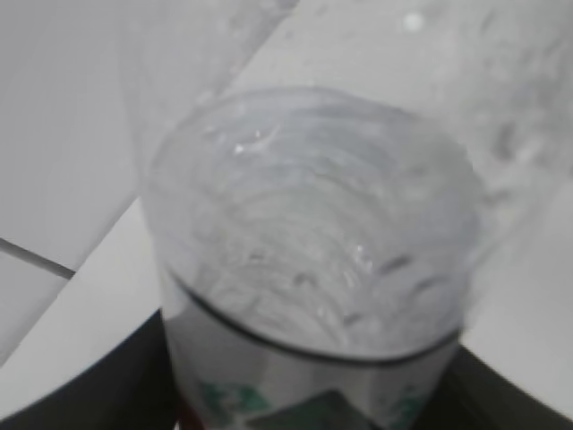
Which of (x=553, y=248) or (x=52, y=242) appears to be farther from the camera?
(x=52, y=242)

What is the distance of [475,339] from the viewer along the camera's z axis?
21.1cm

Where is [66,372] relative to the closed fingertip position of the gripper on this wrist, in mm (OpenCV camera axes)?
(-155, 88, 189)

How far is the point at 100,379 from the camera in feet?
0.256

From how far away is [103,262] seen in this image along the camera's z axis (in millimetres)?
352

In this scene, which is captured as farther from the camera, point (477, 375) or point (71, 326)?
point (71, 326)

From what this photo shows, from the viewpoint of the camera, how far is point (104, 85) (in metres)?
0.326

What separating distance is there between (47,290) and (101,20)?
21.3 cm

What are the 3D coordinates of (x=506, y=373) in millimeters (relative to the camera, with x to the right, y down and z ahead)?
(98, 77, 198)

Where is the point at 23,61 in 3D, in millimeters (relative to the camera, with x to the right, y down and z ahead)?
(-168, -89, 284)

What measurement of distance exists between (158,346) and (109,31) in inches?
11.33

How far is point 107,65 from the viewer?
32.3 centimetres

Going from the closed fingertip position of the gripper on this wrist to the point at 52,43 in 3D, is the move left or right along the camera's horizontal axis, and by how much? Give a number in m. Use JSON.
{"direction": "left", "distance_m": 0.156}

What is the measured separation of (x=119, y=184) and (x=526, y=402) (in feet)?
1.130

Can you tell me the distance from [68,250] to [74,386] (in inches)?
12.22

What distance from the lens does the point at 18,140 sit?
29.9 cm

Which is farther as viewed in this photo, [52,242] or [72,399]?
[52,242]

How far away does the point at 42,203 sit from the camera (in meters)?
0.326

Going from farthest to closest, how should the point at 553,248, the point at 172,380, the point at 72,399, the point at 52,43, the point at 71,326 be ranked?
the point at 71,326 > the point at 52,43 > the point at 553,248 > the point at 172,380 > the point at 72,399

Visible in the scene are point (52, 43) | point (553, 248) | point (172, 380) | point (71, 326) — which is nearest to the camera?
point (172, 380)

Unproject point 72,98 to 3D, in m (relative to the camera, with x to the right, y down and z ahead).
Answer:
(-0.151, -0.072, 0.313)

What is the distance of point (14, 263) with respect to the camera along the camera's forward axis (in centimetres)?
32.9

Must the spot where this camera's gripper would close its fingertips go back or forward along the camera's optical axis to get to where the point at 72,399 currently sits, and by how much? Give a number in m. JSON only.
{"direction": "back", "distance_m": 0.049}

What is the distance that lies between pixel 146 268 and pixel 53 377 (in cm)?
9.7

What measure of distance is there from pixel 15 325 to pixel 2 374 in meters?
0.037

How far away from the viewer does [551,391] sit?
0.619 feet

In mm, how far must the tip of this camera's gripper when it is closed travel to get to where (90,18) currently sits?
275
